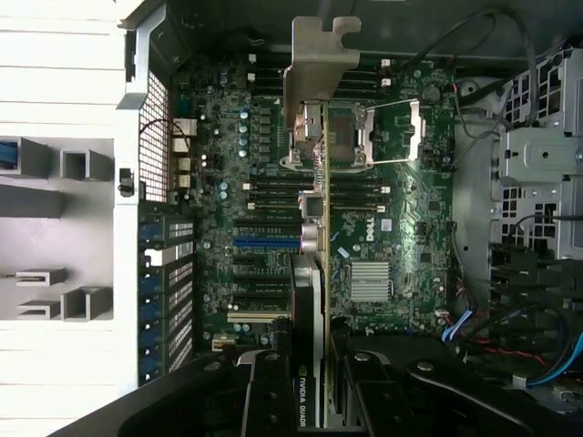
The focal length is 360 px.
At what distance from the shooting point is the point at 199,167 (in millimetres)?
388

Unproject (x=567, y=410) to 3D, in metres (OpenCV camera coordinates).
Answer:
(0.242, 0.164, 0.311)

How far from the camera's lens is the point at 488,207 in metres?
0.421

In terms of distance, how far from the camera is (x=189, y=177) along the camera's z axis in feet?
1.245

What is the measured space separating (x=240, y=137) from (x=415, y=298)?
26.6 cm

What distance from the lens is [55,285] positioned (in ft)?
1.332

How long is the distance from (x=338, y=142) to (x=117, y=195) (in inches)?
9.40

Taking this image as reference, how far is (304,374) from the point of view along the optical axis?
0.457ft

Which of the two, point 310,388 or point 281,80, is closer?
point 310,388

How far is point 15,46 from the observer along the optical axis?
0.405 m

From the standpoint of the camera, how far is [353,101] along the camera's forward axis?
0.395 m

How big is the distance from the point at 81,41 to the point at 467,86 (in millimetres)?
449

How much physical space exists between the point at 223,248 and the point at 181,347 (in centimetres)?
10.9

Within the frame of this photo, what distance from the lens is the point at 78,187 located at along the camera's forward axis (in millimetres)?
406

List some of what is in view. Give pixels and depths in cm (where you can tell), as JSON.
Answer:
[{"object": "motherboard", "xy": [383, 228], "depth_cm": 40.1}, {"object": "gpu", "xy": [325, 264]}]

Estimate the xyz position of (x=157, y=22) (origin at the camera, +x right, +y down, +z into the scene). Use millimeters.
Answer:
(-97, -145, 257)

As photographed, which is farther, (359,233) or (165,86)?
(359,233)

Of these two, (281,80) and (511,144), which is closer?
(511,144)
